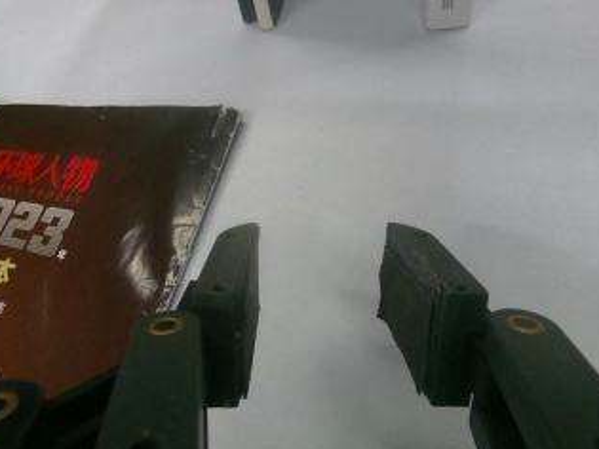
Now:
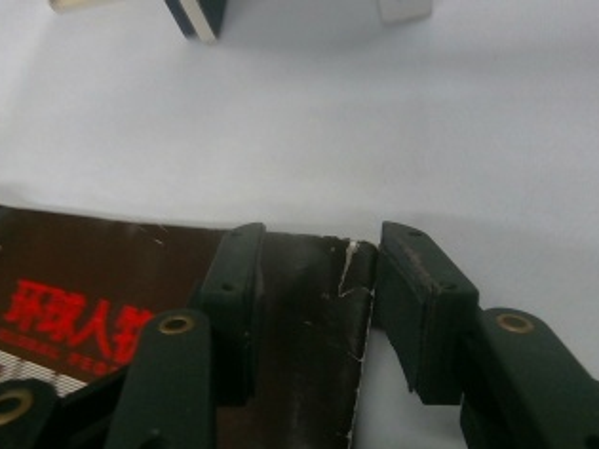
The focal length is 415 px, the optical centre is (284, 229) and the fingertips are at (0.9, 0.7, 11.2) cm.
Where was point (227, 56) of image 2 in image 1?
[281, 42]
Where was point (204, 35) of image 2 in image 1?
[263, 21]
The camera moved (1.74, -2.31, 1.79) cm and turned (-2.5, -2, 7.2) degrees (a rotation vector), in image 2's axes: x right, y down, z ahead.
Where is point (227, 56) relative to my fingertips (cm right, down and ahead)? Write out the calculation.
In image 1: (281, 42)
Lens distortion: small
Corrected for the turn = (281, 42) rotated by (2.5, 2, -7.2) degrees = (270, 21)
Shift in x = 270 - 227 = 43 px
Pixels from centre = 270 - 284 = -14 px
Depth = (focal length * move right - pixels from centre * move ahead) / shift = (415 * 1.74 - (-14) * 1.79) / 43 = (722.1 - (-25.06)) / 43 = 747.16 / 43 = 17.4 cm
Right of the camera = (x - centre x) * depth / focal length = (227 - 284) * 17.4 / 415 = -2.4 cm
Down from the camera = (y - centre y) * depth / focal length = (56 - 229) * 17.4 / 415 = -7.3 cm
From the fingertips = (right, down, depth) - fingertips = (-2.4, -7.3, 17.4) - (0.9, 0.7, 11.2) = (-3.3, -8.0, 6.2) cm
Between the fingers? no
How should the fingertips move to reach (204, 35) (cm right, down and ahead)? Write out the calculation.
In image 1: (263, 21)
Lens distortion: small
Corrected for the turn = (263, 21) rotated by (2.5, 2, -7.2) degrees = (250, 2)
Shift in x = 250 - 204 = 46 px
Pixels from centre = 250 - 284 = -34 px
Depth = (focal length * move right - pixels from centre * move ahead) / shift = (415 * 1.74 - (-34) * 1.79) / 46 = (722.1 - (-60.86)) / 46 = 782.96 / 46 = 17.0 cm
Right of the camera = (x - centre x) * depth / focal length = (204 - 284) * 17.0 / 415 = -3.3 cm
Down from the camera = (y - centre y) * depth / focal length = (35 - 229) * 17.0 / 415 = -7.9 cm
From the fingertips = (right, down, depth) - fingertips = (-3.3, -7.9, 17.0) - (0.9, 0.7, 11.2) = (-4.2, -8.6, 5.8) cm
Between the fingers? no
